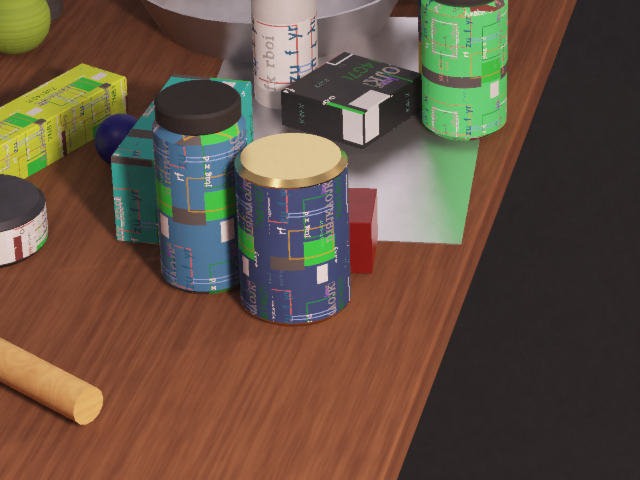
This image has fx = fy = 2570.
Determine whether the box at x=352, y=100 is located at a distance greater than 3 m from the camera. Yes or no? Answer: no
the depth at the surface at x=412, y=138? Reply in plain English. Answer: Measured from the camera, the surface at x=412, y=138 is 1.93 m away.
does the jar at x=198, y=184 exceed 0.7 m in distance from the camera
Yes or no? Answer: yes
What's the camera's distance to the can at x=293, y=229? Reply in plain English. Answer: The can at x=293, y=229 has a depth from the camera of 1.66 m.
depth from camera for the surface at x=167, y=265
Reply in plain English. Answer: Measured from the camera, the surface at x=167, y=265 is 1.73 m away.
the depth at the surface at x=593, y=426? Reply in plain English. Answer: The z-distance from the camera to the surface at x=593, y=426 is 3.05 m.
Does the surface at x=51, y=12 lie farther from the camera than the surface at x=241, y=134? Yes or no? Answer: yes
